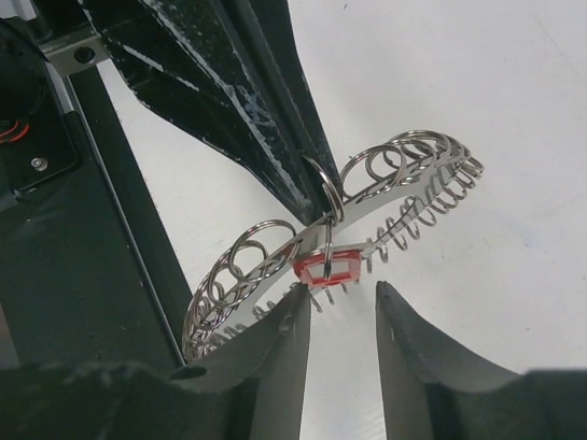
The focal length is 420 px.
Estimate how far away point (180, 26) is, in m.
0.092
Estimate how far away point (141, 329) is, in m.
0.382
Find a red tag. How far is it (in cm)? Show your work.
Pixel: (346, 270)
Edge pixels: (295, 273), (360, 265)
Span in the image = √((360 - 295)² + (273 - 265)²) = 65 px
Actual span ≈ 1.9 cm
Depth = focal length · actual span / span in the image = 420 · 1.9 / 65 = 12.3 cm
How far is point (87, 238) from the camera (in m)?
0.401
